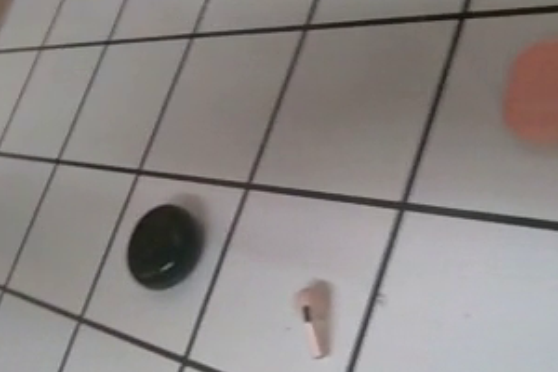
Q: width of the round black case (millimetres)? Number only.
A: 47
